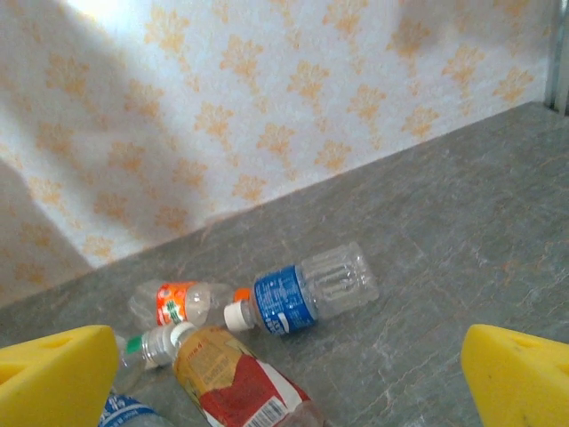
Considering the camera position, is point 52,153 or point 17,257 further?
point 17,257

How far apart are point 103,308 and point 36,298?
19.0 cm

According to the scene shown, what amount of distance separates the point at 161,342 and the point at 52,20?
15.33 inches

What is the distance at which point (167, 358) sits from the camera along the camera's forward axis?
0.373 metres

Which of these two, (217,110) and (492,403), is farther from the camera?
(217,110)

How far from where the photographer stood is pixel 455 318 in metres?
0.325

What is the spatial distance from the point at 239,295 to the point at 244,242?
137 millimetres

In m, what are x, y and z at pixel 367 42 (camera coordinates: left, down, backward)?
(-0.105, -0.222, -0.455)

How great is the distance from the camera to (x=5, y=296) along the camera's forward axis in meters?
0.630

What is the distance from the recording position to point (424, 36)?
45.9 cm

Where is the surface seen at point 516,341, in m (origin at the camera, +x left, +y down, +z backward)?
(-0.052, 0.030, -0.079)

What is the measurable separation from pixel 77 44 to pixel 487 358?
510 millimetres

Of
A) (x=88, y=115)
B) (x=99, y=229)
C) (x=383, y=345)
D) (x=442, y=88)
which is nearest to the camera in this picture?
(x=383, y=345)

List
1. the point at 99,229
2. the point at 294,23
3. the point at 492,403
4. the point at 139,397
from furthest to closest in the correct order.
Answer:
the point at 99,229, the point at 294,23, the point at 139,397, the point at 492,403

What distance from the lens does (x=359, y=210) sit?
0.485m

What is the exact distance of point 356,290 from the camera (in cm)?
33.5

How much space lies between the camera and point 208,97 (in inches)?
18.63

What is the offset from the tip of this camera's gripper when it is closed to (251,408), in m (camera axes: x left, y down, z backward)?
(0.029, 0.116, -0.170)

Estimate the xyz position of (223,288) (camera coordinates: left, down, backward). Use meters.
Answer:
(0.075, 0.091, -0.403)

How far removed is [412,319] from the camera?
33.9 centimetres

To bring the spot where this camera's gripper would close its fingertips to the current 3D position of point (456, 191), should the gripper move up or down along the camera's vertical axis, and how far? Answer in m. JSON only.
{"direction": "up", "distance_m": 0.059}

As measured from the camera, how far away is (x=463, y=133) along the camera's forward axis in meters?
0.529

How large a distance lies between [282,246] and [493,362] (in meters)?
0.408

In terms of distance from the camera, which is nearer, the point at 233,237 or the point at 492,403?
the point at 492,403

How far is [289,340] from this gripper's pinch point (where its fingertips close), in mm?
295

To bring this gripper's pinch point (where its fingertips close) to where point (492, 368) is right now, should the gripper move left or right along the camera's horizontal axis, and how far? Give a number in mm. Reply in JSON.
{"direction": "right", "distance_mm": 48}

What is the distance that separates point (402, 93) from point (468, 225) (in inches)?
8.57
